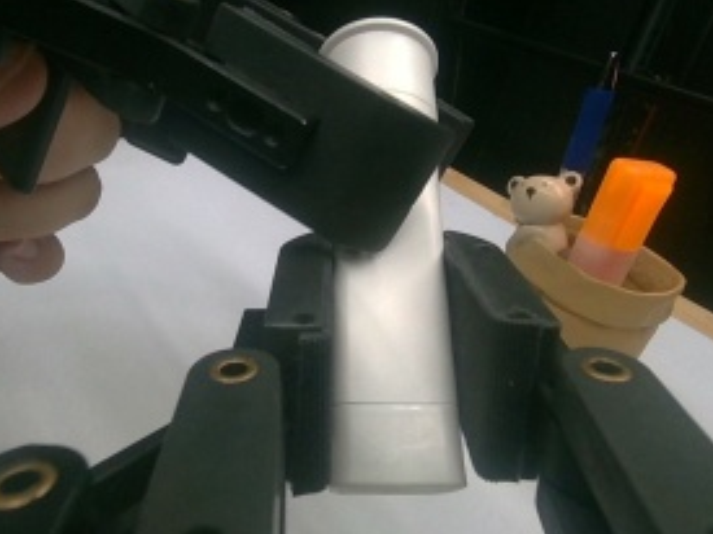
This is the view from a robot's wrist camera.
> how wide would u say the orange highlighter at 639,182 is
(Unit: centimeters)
2.3 cm
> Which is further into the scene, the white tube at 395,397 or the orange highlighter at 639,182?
the orange highlighter
